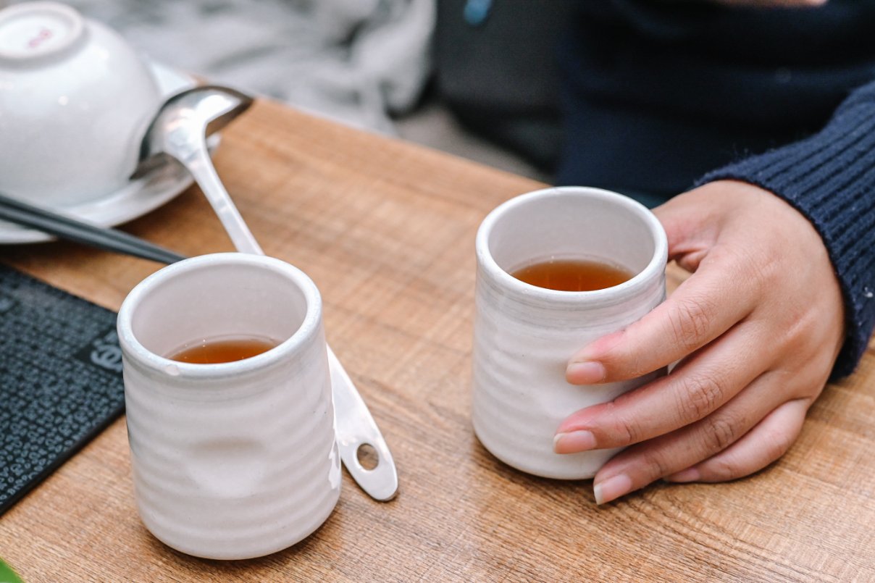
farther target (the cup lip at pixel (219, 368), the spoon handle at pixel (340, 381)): the spoon handle
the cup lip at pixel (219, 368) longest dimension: 71 mm
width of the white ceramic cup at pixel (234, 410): 72 mm
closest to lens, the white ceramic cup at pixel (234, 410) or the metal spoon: the white ceramic cup
